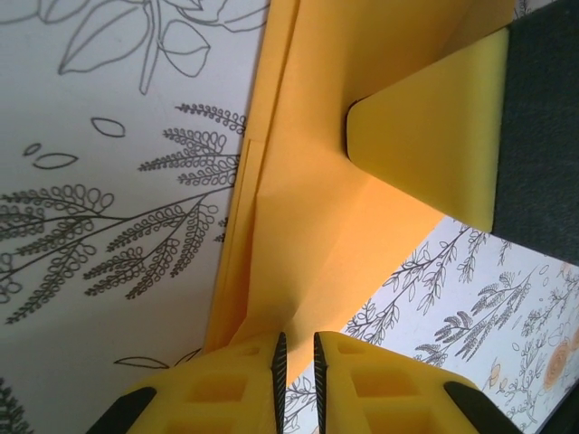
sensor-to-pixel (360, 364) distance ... 7.0 centimetres
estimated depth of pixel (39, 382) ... 6.5 centimetres
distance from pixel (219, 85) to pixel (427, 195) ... 4.8 centimetres
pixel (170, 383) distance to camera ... 6.5 centimetres
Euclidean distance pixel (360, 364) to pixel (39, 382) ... 6.1 centimetres
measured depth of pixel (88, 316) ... 6.7 centimetres
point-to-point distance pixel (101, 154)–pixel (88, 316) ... 3.1 centimetres
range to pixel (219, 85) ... 7.1 centimetres
